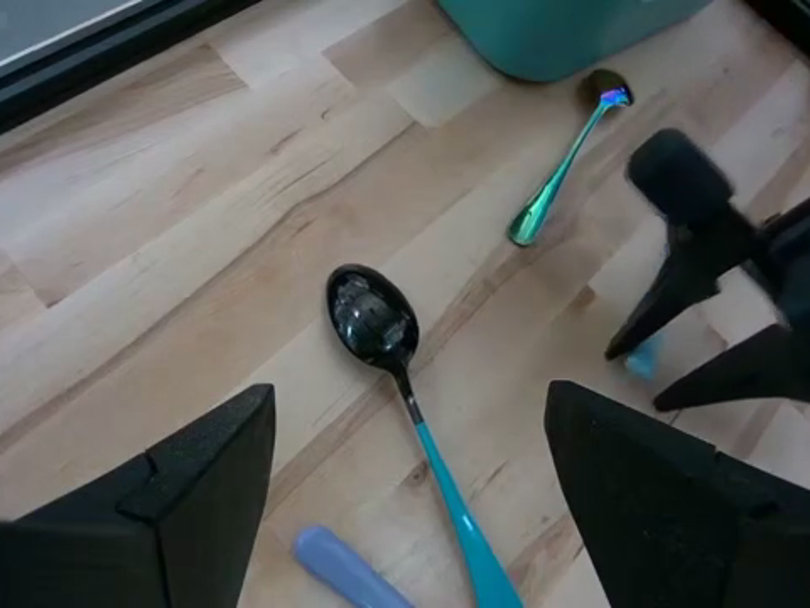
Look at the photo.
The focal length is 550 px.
> Starting at the purple handle located at x=326, y=556 in the picture, which horizontal direction leads toward the teal handle located at x=483, y=563, right or left? Answer in JSON.
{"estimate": "right"}
> If rows were numbered upward starting from the bottom edge, which of the green shiny spoon located at x=603, y=83 or the black-bowled teal spoon located at x=375, y=321 would be in a lower-numbered row? Answer in JSON.
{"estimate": "the black-bowled teal spoon"}
> As the camera sees it, on which side, left or right, is the black-bowled teal spoon located at x=375, y=321 free to be touched without a sideways swipe also catching the green shiny spoon located at x=603, y=83? Answer in JSON.
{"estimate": "left"}
> Suppose the green shiny spoon located at x=603, y=83 gets flicked horizontally so it crosses the whole picture before leaving. Does it go left or right? Answer in JSON.
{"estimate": "left"}
> Pulled directly away from the camera, would the purple handle located at x=326, y=556 lead the way ahead of the green shiny spoon located at x=603, y=83? Answer in JSON.
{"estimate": "no"}
